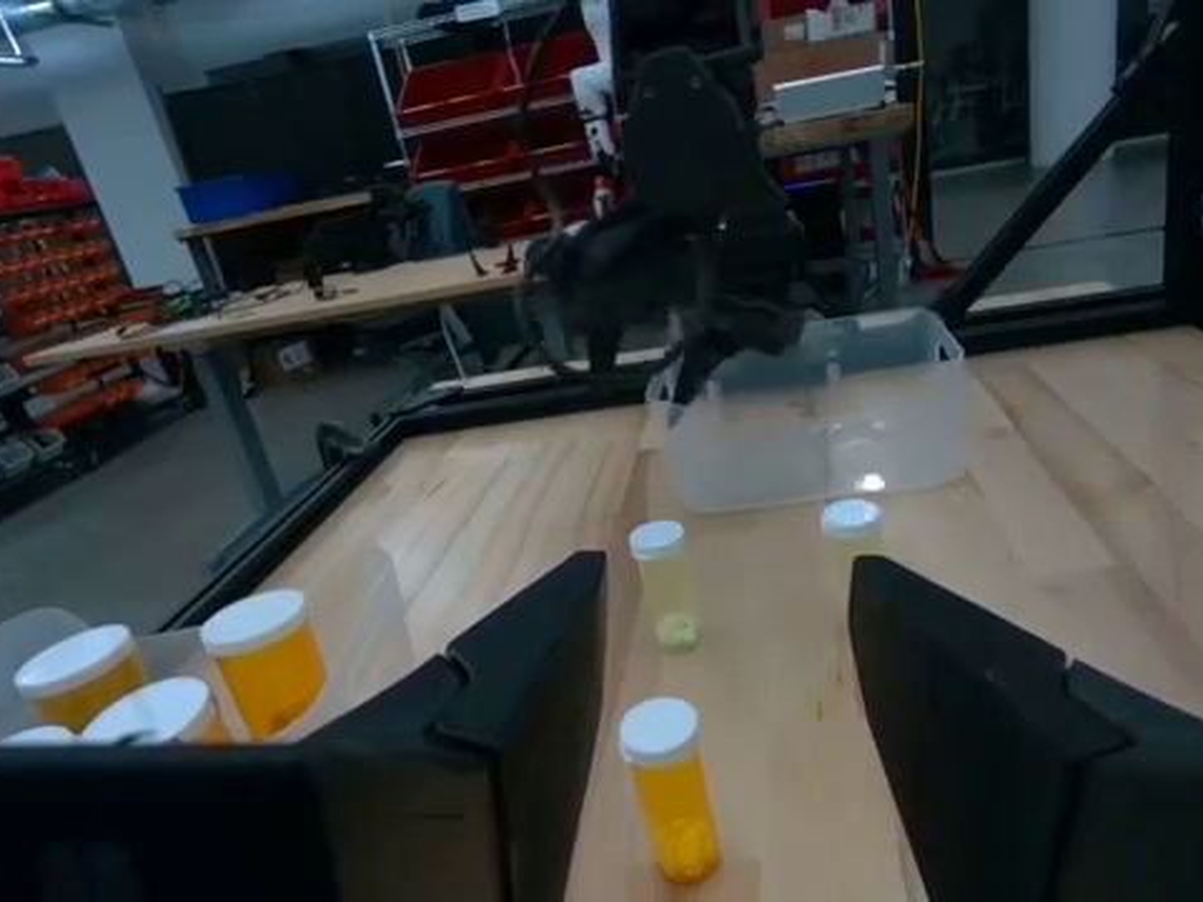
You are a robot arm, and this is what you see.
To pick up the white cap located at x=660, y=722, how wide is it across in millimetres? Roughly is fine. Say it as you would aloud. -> Twenty-five millimetres.
